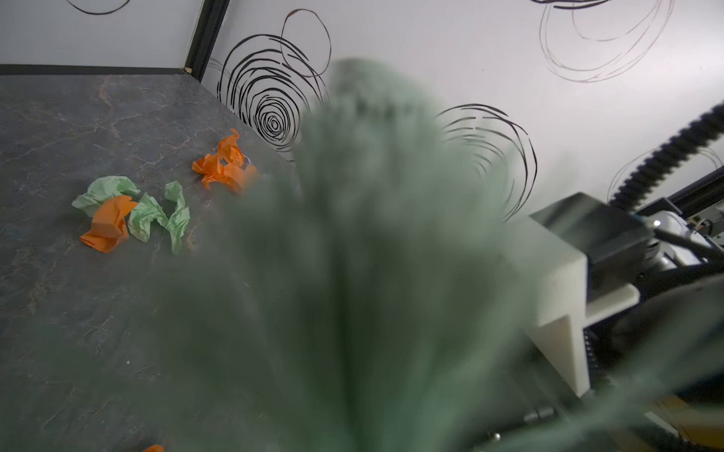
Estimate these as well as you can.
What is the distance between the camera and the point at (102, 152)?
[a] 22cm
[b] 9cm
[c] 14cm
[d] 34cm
d
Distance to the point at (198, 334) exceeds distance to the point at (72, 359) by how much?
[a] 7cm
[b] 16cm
a
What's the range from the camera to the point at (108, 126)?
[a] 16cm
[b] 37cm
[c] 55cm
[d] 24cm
b
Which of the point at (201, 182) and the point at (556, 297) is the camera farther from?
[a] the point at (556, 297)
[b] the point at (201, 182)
b
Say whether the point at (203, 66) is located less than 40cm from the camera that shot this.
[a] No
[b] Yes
a
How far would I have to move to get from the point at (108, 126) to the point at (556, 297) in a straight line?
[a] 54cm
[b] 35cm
a
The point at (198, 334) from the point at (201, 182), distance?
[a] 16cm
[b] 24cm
b
